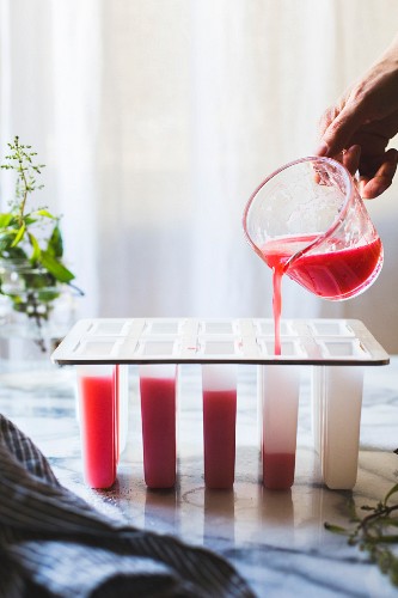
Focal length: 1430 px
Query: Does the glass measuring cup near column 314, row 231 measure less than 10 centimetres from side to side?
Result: yes
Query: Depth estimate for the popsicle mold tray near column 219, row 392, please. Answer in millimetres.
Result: about 928 millimetres
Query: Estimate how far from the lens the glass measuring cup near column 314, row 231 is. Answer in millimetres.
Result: about 976 millimetres
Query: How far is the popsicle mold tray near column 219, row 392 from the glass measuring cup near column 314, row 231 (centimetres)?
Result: about 13 centimetres
